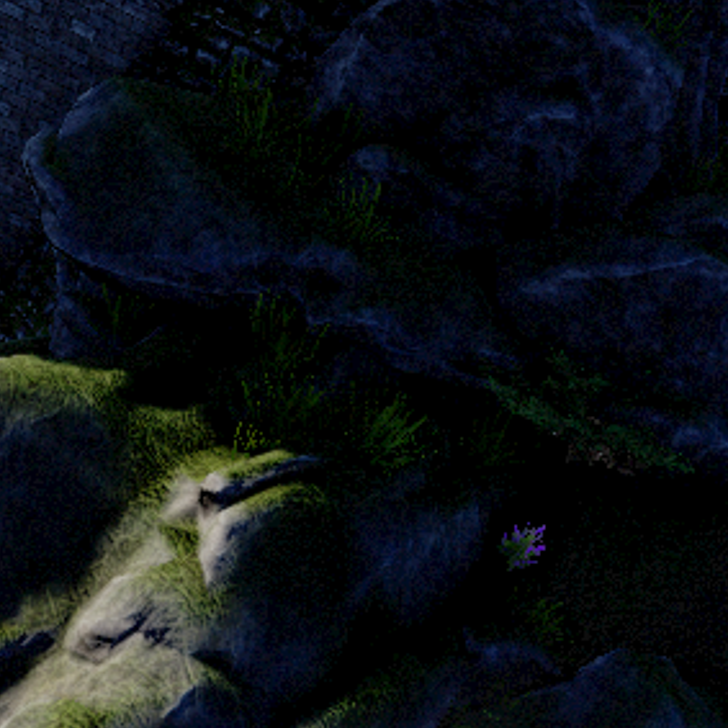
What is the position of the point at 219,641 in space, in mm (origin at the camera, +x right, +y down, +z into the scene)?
(-1153, 2252, 6491)

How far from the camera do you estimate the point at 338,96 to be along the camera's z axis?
10502 millimetres

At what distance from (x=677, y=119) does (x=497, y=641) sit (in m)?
8.13

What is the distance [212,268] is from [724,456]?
6468 mm

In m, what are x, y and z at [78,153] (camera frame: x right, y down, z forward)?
(-3.01, -2.19, 8.94)

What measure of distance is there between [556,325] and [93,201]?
532 centimetres

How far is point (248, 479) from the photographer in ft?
23.2

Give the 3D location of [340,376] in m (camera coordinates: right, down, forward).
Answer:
(-0.24, 0.16, 8.68)

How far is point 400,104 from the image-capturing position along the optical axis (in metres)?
10.3

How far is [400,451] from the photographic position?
806cm

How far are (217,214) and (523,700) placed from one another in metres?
5.83

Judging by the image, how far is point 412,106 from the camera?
10.3 m

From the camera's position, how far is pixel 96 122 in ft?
30.0

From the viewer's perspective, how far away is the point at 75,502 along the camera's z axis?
6.95 m

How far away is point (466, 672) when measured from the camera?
312 inches

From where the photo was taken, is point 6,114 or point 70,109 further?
point 6,114

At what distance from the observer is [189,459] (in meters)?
7.46

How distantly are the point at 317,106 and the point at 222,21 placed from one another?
98.5 inches

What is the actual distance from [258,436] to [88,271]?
8.48ft
